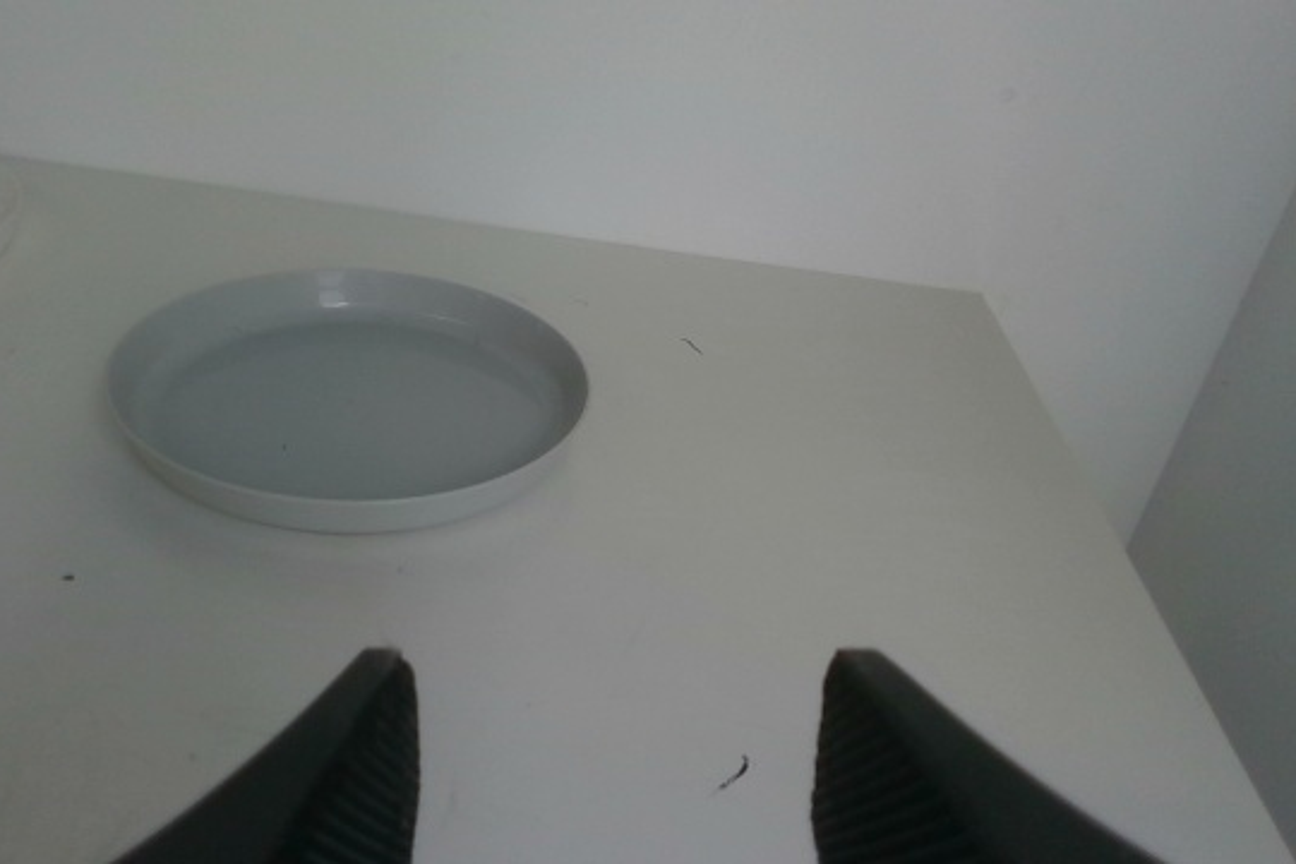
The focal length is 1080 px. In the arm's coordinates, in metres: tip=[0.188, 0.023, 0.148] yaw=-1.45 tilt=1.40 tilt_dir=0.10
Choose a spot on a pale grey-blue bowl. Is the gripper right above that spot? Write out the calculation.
Pale grey-blue bowl: at (346, 397)
Spot straight below the gripper: below the image
Error right in the image: about -0.085 m
Error up in the image: about 0.304 m
Image right, in the arm's axes = (cos(yaw), sin(yaw)) = (cos(-1.45), sin(-1.45)) = (0.121, -0.993)
Image up, in the arm's axes = (-sin(yaw), cos(yaw)) = (0.993, 0.121)
Move = error right * image right + error up * image up = -0.085 * (0.121, -0.993) + 0.304 * (0.993, 0.121) = (0.292, 0.121) m
Goal = tip + move = (0.188, 0.023) + (0.292, 0.121) = (0.480, 0.144) m
Distance to move = sqrt(0.292^2 + 0.121^2) = 0.316 m
Lined up (within 0.02 m)? 0.316 >= 0.02, so no
